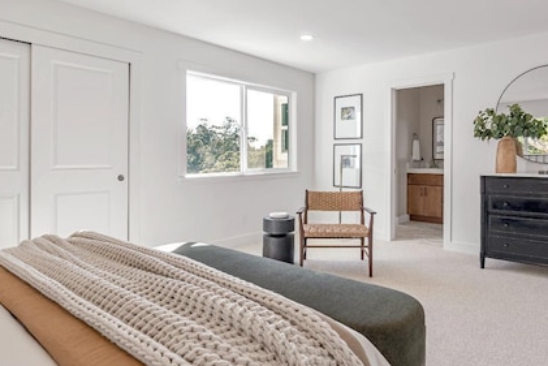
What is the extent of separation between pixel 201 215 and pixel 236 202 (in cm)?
49

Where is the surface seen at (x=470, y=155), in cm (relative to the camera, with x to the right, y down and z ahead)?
(220, -30, 397)

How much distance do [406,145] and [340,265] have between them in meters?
3.17

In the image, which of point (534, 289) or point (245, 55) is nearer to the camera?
point (534, 289)

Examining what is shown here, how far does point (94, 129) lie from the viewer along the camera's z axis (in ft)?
11.4

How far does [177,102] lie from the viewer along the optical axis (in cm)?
397

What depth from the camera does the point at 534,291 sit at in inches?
113

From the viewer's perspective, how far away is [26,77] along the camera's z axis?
310 cm

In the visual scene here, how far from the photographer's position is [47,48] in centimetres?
316

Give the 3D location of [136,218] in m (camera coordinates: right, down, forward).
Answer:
(-1.25, 0.31, 3.74)

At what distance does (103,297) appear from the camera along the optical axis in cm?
115

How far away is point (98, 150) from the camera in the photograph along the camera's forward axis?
3499 mm

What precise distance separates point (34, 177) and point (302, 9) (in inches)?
98.6

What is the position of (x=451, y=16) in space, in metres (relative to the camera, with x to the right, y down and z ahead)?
(1.57, -1.47, 3.06)

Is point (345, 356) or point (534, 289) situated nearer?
point (345, 356)

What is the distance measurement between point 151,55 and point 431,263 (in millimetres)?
3443

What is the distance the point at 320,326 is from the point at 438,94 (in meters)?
6.11

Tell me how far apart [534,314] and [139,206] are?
3353 millimetres

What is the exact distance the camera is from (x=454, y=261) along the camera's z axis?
3776mm

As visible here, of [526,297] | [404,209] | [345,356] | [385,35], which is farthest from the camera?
[404,209]

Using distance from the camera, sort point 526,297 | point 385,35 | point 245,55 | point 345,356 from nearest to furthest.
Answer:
point 345,356
point 526,297
point 385,35
point 245,55

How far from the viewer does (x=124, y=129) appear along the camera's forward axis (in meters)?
3.63

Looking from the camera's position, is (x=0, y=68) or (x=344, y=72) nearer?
(x=0, y=68)
